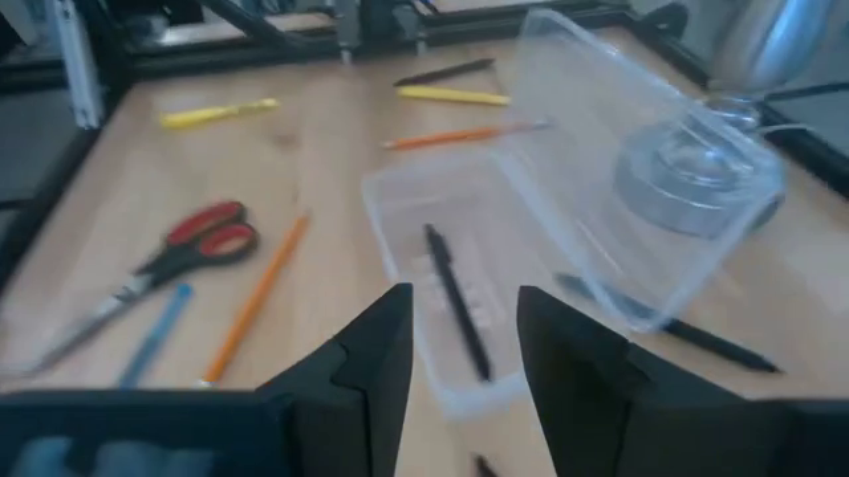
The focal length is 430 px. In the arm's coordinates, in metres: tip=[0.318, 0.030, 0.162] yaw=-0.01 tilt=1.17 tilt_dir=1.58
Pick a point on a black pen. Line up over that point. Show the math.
Black pen: pixel (453, 298)
Going straight down, the gripper lands: below the picture
Offset right in the picture ≈ 0.002 m
Offset up in the picture ≈ 0.134 m
Picture right, in the arm's axes = (cos(yaw), sin(yaw)) = (cos(-0.01), sin(-0.01)) = (1.000, -0.010)
Picture up, in the arm's axes = (-sin(yaw), cos(yaw)) = (0.010, 1.000)
Move = offset right × picture right + offset up × picture up = 0.002 × (1.000, -0.010) + 0.134 × (0.010, 1.000) = (0.003, 0.134) m
Goal = tip + move = (0.318, 0.030) + (0.003, 0.134) = (0.321, 0.164) m
Length of the move = √(0.003² + 0.134²) = 0.134 m
Lined up to begin with (within 0.02 m)? 0.134 ≥ 0.02, so no
